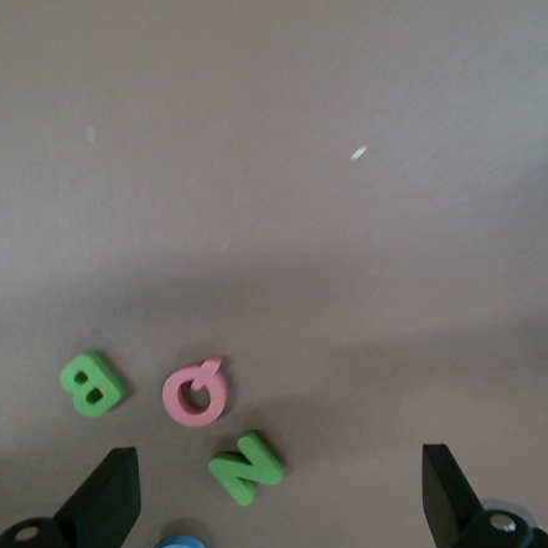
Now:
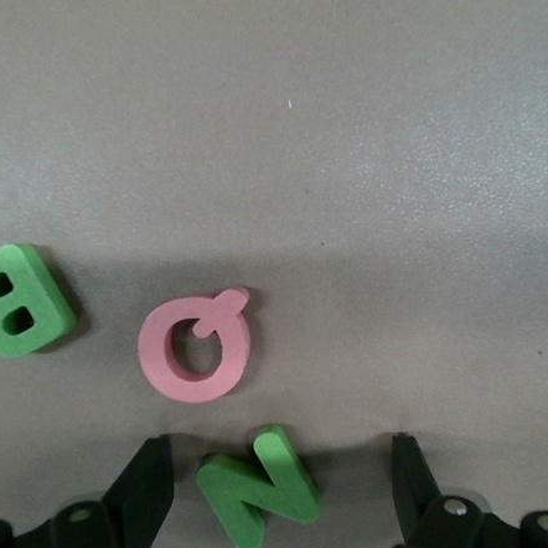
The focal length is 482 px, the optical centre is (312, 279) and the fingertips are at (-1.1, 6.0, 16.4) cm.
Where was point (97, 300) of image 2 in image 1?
[135, 375]
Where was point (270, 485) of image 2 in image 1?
[251, 465]
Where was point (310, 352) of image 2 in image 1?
[263, 387]
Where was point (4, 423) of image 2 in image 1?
[95, 452]
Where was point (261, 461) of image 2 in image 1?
[243, 453]
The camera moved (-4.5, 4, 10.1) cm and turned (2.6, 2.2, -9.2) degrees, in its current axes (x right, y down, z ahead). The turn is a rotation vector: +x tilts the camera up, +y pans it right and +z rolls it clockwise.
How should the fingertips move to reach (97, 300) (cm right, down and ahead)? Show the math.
Match in image 1: (135, 375)
Lens distortion: small
Corrected for the turn = (135, 375) rotated by (-2.6, -2.2, 9.2) degrees = (97, 368)
Disparity in y = 368 - 300 = 68 px
Pixels from centre = 368 - 279 = 89 px
Depth = (focal length * move down - pixels from centre * move ahead) / disparity = (482 * 4 - 89 * 10.1) / 68 = (1928 - 898.9) / 68 = 1029.1 / 68 = 15.1 cm
Right of the camera = (x - centre x) * depth / focal length = (97 - 312) * 15.1 / 482 = -6.7 cm
Down from the camera = (y - centre y) * depth / focal length = (300 - 279) * 15.1 / 482 = 0.7 cm
Offset = (right, down, depth) - fingertips = (-6.7, 0.7, 15.1) - (-1.1, 6.0, 16.4) = (-5.6, -5.3, -1.3) cm
Between the fingers? no
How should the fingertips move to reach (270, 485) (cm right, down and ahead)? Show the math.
Match in image 1: (251, 465)
Lens distortion: small
Corrected for the turn = (251, 465) rotated by (-2.6, -2.2, 9.2) degrees = (199, 478)
Disparity in x = 199 - 270 = -71 px
Pixels from centre = 199 - 312 = -113 px
Depth = (focal length * move right - pixels from centre * move ahead) / disparity = (482 * (-4.5) - (-113) * 10.1) / (-71) = (-2169 - (-1141.3)) / (-71) = -1027.7 / (-71) = 14.5 cm
Right of the camera = (x - centre x) * depth / focal length = (270 - 312) * 14.5 / 482 = -1.3 cm
Down from the camera = (y - centre y) * depth / focal length = (485 - 279) * 14.5 / 482 = 6.2 cm
Offset = (right, down, depth) - fingertips = (-1.3, 6.2, 14.5) - (-1.1, 6.0, 16.4) = (-0.2, 0.2, -1.9) cm
Between the fingers? yes
